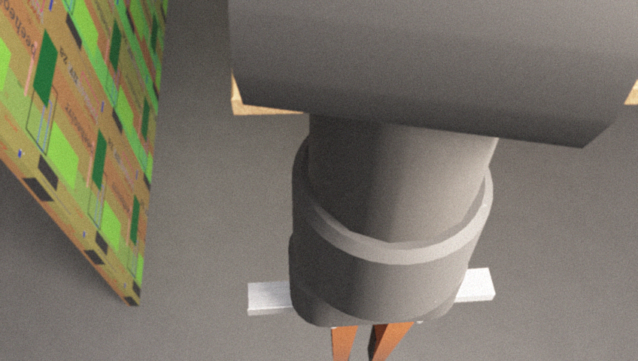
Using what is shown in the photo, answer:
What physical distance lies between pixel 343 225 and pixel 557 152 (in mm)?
1235

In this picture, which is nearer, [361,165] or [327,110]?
[327,110]

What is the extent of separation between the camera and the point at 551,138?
0.13 meters

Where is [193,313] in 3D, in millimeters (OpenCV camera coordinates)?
(-227, 242, 1135)

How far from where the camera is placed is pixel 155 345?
3.634ft

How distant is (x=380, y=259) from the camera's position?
0.576 ft

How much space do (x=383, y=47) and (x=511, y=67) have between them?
0.02 m

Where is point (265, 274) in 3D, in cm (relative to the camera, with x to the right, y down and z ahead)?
(-9.9, 17.6, 117.3)

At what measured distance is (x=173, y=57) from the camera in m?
1.41

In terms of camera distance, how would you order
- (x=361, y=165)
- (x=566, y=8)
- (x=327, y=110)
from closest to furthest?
1. (x=566, y=8)
2. (x=327, y=110)
3. (x=361, y=165)

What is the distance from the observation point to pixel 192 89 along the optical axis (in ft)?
4.49

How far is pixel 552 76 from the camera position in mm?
112

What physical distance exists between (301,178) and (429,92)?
0.08m

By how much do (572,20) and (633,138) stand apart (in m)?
1.38

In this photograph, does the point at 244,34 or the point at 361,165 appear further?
the point at 361,165

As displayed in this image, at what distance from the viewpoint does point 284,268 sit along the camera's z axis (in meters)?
1.18

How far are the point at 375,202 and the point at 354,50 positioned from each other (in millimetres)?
59

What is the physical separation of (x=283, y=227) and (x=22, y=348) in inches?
20.10

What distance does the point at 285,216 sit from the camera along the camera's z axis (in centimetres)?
122.9

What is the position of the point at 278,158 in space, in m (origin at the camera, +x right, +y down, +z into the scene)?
(-0.083, -0.046, 1.292)

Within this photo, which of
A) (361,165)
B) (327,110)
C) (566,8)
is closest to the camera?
(566,8)

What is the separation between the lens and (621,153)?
1.31 meters
